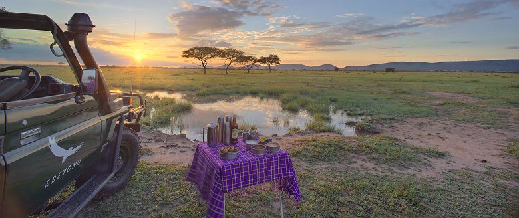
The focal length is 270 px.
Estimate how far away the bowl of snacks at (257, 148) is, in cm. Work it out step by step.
Edges: (250, 149), (266, 149)
Physical size ≈ 18.7 cm
Size in the image = 266 − 250 = 16 px
Depth = focal length × physical size ÷ size in the image = 270 × 18.7 ÷ 16 = 315.6 cm
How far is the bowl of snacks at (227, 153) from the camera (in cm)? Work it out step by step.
Edges: (219, 153), (238, 153)
Physical size ≈ 22.7 cm
Size in the image = 238 − 219 = 19 px
Depth = focal length × physical size ÷ size in the image = 270 × 22.7 ÷ 19 = 322.6 cm
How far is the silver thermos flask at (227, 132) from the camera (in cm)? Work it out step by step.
Edges: (227, 121), (226, 144)
Physical size ≈ 31.0 cm
Size in the image = √((227 − 226)² + (144 − 121)²) = 23 px
Depth = focal length × physical size ÷ size in the image = 270 × 31.0 ÷ 23 = 363.9 cm
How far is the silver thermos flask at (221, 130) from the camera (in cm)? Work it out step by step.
Edges: (220, 115), (220, 143)
Physical size ≈ 38.3 cm
Size in the image = 143 − 115 = 28 px
Depth = focal length × physical size ÷ size in the image = 270 × 38.3 ÷ 28 = 369.3 cm
